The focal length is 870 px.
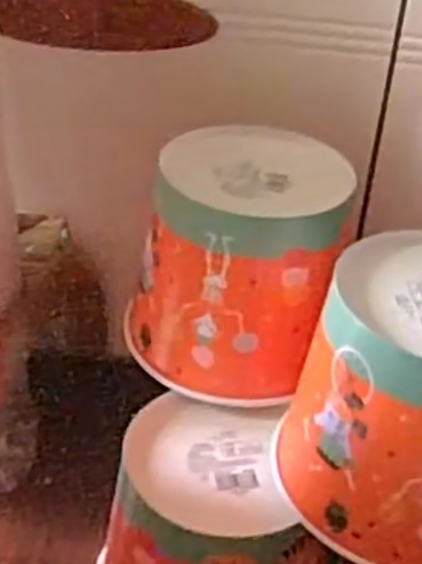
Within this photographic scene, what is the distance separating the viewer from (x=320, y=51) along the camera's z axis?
67.9 cm

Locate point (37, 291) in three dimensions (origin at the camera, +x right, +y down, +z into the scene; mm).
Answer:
(-143, 8, 720)

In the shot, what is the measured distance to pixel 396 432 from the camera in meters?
0.44

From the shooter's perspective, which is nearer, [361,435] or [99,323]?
[361,435]

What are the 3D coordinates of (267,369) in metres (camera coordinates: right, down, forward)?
(0.038, 0.058, 0.575)

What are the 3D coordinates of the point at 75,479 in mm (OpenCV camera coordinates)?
(-107, 156, 694)

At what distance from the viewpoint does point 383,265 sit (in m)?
0.49

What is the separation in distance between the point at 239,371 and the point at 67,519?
0.652ft

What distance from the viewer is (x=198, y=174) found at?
1.898 ft

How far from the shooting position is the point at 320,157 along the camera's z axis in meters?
0.60

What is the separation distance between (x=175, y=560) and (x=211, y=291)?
0.530 feet

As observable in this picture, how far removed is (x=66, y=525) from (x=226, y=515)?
202 millimetres

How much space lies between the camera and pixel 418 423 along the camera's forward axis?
436 mm

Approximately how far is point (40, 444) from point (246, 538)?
0.877ft

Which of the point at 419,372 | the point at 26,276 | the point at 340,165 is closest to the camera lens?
the point at 419,372

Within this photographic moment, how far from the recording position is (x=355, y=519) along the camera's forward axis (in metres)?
0.47

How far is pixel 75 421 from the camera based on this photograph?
73.3cm

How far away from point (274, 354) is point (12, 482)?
9.91 inches

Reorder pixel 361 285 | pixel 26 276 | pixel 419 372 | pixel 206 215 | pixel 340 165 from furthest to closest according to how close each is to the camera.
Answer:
pixel 26 276, pixel 340 165, pixel 206 215, pixel 361 285, pixel 419 372

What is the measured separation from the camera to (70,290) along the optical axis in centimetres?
73.9

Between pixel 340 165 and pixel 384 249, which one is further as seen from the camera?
pixel 340 165

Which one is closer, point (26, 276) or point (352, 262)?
point (352, 262)

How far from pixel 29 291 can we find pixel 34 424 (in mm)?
111
